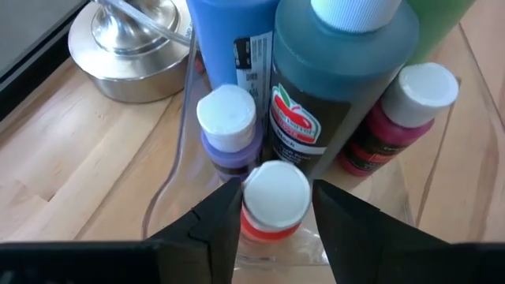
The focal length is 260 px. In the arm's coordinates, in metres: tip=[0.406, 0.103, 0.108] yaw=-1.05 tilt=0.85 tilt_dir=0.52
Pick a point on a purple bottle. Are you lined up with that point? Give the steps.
Purple bottle: at (230, 134)
Where the gripper would land if lowered straight down: (278, 189)
Error right in the picture ≈ -0.021 m
Error up in the picture ≈ 0.022 m
Picture right, in the arm's axes = (cos(yaw), sin(yaw)) = (cos(-1.05), sin(-1.05)) = (0.498, -0.867)
Picture up, in the arm's axes = (-sin(yaw), cos(yaw)) = (0.867, 0.498)
Move = error right × picture right + error up × picture up = -0.021 × (0.498, -0.867) + 0.022 × (0.867, 0.498) = (0.009, 0.029) m
New position = tip + move = (0.406, 0.103) + (0.009, 0.029) = (0.415, 0.132) m
Length of the move = √(0.009² + 0.029²) = 0.030 m
Lined up (within 0.02 m)? 0.030 ≥ 0.02, so no
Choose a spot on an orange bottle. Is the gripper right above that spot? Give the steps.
Orange bottle: at (272, 207)
Where the gripper would land if lowered straight down: (278, 189)
Error right in the picture ≈ -0.003 m
Error up in the picture ≈ -0.009 m
Picture right, in the arm's axes = (cos(yaw), sin(yaw)) = (cos(-1.05), sin(-1.05)) = (0.498, -0.867)
Picture up, in the arm's axes = (-sin(yaw), cos(yaw)) = (0.867, 0.498)
Move = error right × picture right + error up × picture up = -0.003 × (0.498, -0.867) + (-0.009) × (0.867, 0.498) = (-0.009, -0.002) m
New position = tip + move = (0.406, 0.103) + (-0.009, -0.002) = (0.397, 0.101) m
Length of the move = √((-0.009)² + (-0.002)²) = 0.009 m
Lined up (within 0.02 m)? 0.009 < 0.02, so yes
